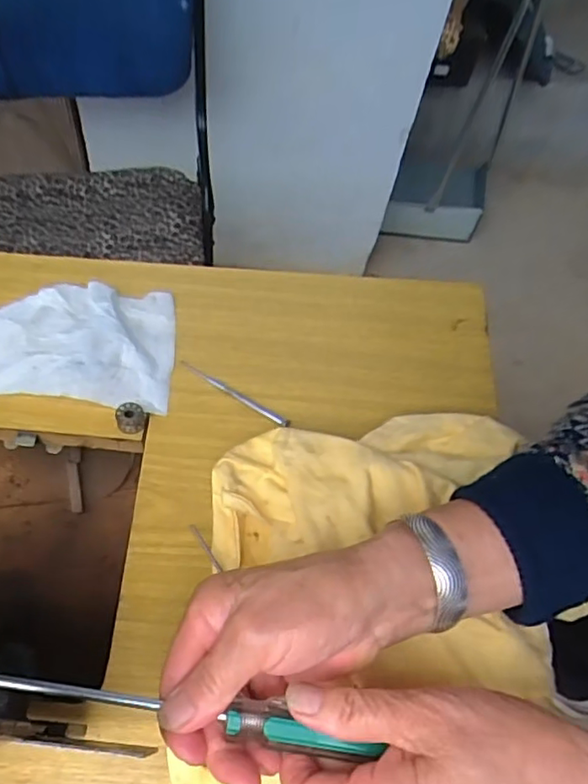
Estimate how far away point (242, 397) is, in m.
0.448
